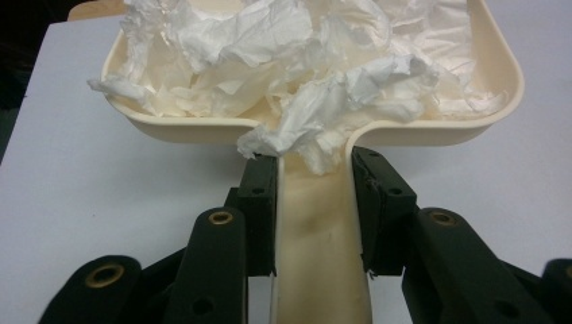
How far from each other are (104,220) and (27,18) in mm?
1361

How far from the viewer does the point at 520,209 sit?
18.8cm

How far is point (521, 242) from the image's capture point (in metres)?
0.175

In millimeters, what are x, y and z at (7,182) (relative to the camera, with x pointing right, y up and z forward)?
(-193, -14, 201)

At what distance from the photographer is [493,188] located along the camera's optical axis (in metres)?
0.198

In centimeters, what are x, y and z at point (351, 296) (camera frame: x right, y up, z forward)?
(1.8, -3.7, 8.0)

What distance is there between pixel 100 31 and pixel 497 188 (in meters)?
0.400

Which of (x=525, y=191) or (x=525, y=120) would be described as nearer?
(x=525, y=191)

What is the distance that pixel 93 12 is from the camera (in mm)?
380

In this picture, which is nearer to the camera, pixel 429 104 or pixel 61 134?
pixel 429 104

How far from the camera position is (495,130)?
0.755 ft

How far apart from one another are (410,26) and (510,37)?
0.275 m

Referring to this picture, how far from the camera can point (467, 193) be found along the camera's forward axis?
196mm

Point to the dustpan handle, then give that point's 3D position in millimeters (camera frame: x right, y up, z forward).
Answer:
[317,236], at (10, -23, 89)

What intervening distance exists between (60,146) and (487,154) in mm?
321

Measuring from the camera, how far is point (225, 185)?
198 millimetres

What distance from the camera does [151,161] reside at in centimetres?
21.1

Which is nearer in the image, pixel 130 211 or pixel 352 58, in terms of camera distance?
pixel 352 58
